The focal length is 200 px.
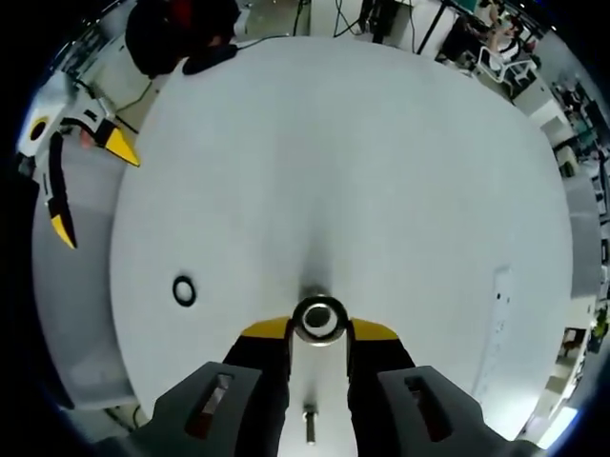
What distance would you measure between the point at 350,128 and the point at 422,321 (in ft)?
0.793

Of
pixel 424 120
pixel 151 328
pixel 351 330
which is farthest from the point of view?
pixel 424 120

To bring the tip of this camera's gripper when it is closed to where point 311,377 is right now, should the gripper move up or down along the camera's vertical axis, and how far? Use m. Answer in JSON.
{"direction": "down", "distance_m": 0.093}

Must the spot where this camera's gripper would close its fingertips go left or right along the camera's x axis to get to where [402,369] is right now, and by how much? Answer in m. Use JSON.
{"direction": "right", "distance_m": 0.028}

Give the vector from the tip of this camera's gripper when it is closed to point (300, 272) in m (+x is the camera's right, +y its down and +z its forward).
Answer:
(-0.015, -0.023, 0.067)

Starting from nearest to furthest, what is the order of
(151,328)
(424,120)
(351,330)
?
(351,330)
(151,328)
(424,120)

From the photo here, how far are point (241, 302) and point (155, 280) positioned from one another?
4.67 inches

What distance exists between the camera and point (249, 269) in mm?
192

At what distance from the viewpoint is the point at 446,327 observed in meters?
0.186

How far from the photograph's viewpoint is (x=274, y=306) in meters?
0.187

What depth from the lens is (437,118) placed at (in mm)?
230

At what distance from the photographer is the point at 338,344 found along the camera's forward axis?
182 mm

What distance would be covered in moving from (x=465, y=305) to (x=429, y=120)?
0.858 feet

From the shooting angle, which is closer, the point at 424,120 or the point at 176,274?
the point at 176,274

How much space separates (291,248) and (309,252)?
0.059ft

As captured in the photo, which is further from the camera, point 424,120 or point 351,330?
point 424,120

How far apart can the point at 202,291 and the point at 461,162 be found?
0.372m

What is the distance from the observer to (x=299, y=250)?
19.6 cm

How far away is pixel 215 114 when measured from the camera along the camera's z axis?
21.9 centimetres

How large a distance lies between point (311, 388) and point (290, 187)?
8.75 inches

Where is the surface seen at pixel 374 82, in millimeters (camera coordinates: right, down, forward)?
(94, -230, 235)

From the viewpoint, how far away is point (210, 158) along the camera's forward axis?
209mm

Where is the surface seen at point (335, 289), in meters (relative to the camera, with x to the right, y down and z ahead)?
(0.022, 0.056, 0.191)

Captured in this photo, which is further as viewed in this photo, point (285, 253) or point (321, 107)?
point (321, 107)

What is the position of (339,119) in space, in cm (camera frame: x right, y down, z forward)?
(3.4, -14.0, 22.1)

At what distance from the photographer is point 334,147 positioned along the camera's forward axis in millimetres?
214

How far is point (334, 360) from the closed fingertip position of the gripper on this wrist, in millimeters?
92
